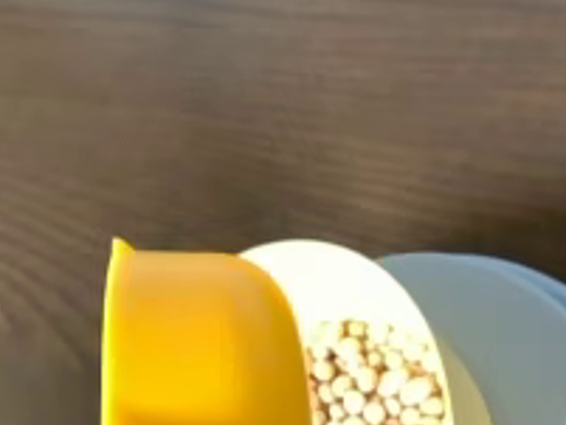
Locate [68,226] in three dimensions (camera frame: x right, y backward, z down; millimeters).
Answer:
(-118, -493, 8)

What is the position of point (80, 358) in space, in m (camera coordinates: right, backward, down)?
(-0.100, -0.443, 0.073)

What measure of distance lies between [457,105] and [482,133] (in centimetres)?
1.8

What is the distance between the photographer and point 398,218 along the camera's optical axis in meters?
0.361

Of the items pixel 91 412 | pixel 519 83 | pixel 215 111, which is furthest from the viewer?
pixel 215 111

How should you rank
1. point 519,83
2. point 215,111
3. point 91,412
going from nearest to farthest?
point 519,83 < point 91,412 < point 215,111

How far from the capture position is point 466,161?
0.353 meters

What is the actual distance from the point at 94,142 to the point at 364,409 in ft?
0.931

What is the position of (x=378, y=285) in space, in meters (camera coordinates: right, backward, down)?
(0.023, -0.249, 0.019)

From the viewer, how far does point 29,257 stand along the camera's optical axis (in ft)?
1.655

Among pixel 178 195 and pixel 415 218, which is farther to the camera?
pixel 178 195

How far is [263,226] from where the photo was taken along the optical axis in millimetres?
403

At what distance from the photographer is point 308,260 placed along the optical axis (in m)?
0.270

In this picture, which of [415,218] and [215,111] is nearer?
[415,218]

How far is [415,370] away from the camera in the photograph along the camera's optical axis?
0.903 feet

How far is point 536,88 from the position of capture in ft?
1.144

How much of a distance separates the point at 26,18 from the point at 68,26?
0.203 ft

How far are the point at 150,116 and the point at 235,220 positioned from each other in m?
0.102

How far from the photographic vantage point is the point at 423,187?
36.1 centimetres

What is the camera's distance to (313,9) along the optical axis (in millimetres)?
438

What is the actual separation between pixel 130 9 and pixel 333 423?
33.5cm

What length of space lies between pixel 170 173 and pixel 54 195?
0.307ft
